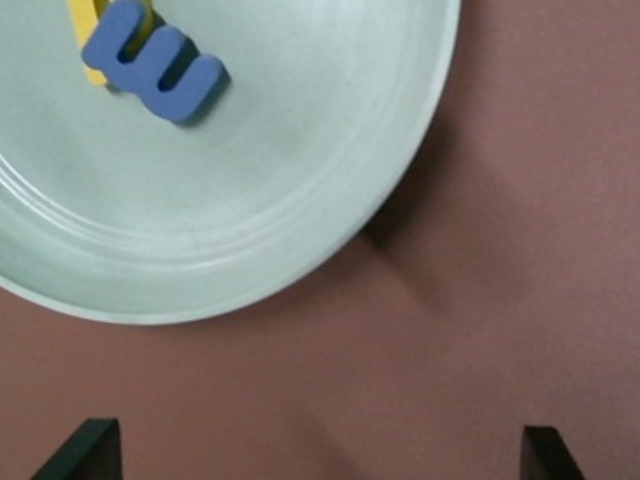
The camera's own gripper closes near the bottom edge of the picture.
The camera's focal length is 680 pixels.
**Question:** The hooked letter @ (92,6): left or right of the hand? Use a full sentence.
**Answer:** Relative to the end effector, the hooked letter @ (92,6) falls on the left.

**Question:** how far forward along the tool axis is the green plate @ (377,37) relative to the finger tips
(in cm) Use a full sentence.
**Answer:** The gripper's remaining advance to be level with the green plate @ (377,37) is 4.1 cm.

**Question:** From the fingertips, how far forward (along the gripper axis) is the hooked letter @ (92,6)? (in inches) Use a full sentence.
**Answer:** Looking down the gripper's axis, the fingertips are behind the hooked letter @ (92,6) by 2.0 in.

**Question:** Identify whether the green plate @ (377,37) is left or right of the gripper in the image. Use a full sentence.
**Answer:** With respect to the fingers, the green plate @ (377,37) is located on the right.

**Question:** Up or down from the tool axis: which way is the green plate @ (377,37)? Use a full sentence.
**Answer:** To aim directly at the green plate @ (377,37), the end effector must shift, in its own frame, up.

